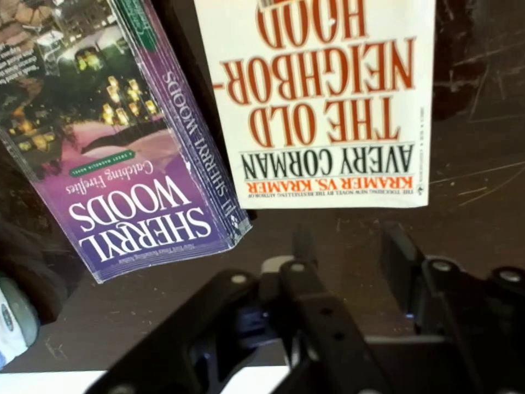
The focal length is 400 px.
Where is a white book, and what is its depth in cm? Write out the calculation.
Pixel: (325, 109)
Edges: (216, 104), (431, 104)
Apparent size = 431 - 216 = 215 px
Physical size ≈ 10.9 cm
Distance = focal length · physical size / apparent size = 400 · 10.9 / 215 = 20.3 cm
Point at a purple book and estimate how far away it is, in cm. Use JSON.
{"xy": [126, 164], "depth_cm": 23.3}
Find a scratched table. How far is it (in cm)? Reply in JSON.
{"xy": [519, 230], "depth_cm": 22.7}
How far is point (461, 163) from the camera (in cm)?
21.6
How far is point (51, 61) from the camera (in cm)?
21.2
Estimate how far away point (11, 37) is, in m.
0.210
